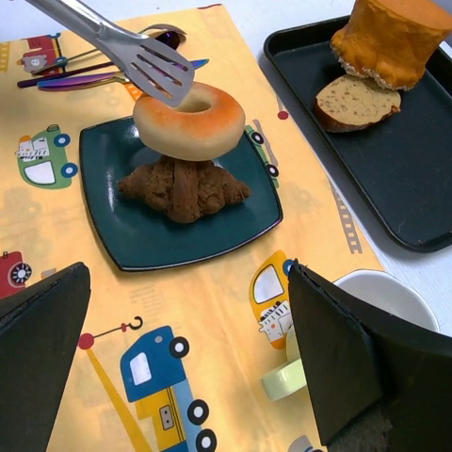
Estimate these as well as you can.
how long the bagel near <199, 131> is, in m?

It measures roughly 0.092 m.

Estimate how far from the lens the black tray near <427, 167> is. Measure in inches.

It's about 17.1 in away.

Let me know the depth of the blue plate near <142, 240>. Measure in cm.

Somewhere near 34.8 cm.

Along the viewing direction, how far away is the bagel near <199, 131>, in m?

Roughly 0.302 m from the viewpoint.

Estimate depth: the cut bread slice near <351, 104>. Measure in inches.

That's 17.3 in.

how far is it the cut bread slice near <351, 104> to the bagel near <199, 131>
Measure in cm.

It's about 23.8 cm.

